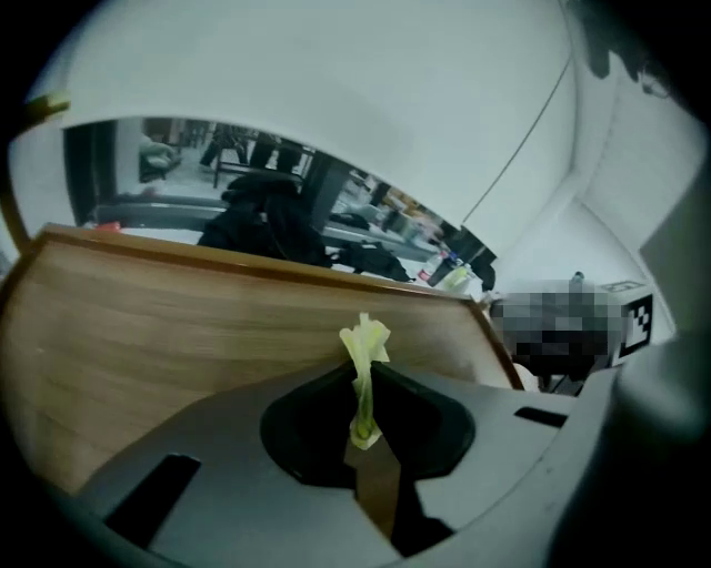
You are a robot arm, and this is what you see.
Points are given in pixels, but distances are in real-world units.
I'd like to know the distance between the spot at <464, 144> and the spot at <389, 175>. About 0.385 metres, straight-line.
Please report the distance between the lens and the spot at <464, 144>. The depth is 0.499 metres.
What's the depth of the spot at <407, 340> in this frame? Maybe 0.167 metres.
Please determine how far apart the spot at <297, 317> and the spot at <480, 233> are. The distance is about 1.479 metres.
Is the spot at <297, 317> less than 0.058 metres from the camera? nope
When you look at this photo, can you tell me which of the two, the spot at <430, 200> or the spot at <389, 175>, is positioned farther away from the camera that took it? That's the spot at <430, 200>.
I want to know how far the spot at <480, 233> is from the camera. About 1.131 metres from the camera.
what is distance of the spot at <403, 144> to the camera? Roughly 0.433 metres from the viewpoint.
